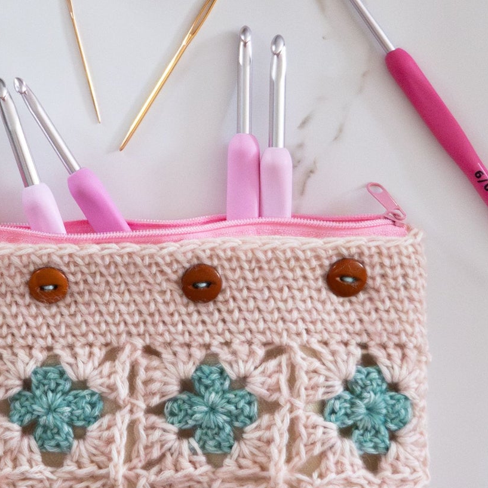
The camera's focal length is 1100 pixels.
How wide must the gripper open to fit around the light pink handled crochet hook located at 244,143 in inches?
0.4 inches
